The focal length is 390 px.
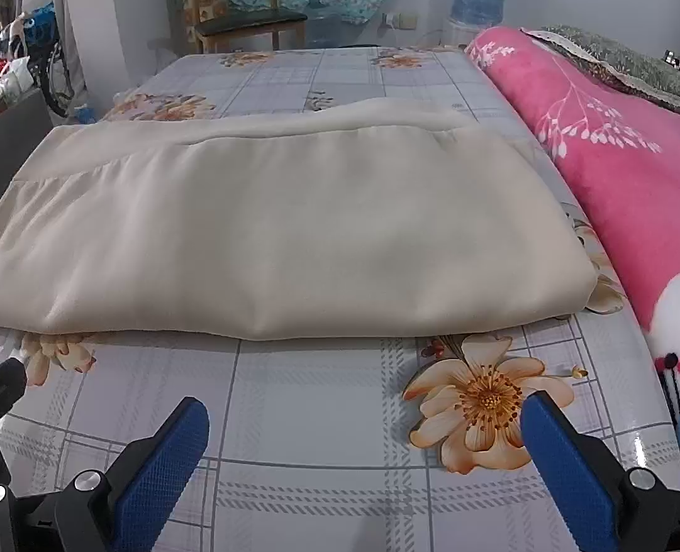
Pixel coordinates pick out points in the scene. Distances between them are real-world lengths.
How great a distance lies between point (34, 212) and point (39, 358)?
144mm

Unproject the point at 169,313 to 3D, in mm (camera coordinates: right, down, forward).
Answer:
(-91, 19, 192)

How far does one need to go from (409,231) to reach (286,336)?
0.094 meters

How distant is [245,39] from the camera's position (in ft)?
5.352

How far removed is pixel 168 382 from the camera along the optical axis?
0.628ft

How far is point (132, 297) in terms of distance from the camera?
0.191m

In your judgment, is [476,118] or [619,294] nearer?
[619,294]

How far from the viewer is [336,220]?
0.752 feet

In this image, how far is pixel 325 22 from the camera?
1.638 meters

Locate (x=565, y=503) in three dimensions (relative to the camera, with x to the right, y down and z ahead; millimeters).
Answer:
(53, 54, 69)

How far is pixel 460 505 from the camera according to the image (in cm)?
14.5

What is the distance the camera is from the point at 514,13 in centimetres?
149.7

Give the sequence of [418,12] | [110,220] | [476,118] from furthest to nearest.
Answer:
1. [418,12]
2. [476,118]
3. [110,220]

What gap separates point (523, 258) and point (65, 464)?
11.32 inches

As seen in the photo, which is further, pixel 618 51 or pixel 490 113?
pixel 618 51

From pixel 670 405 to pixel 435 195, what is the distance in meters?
0.208

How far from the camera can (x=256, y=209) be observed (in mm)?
232

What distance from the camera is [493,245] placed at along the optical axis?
21.9cm

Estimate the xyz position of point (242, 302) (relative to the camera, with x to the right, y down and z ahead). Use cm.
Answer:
(-5.1, 1.4, 19.8)

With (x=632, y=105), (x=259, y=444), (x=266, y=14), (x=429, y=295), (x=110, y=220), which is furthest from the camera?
(x=266, y=14)

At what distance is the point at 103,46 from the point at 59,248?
169.6 cm

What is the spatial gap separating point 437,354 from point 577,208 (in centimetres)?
19.1

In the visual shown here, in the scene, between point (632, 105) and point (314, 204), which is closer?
point (314, 204)
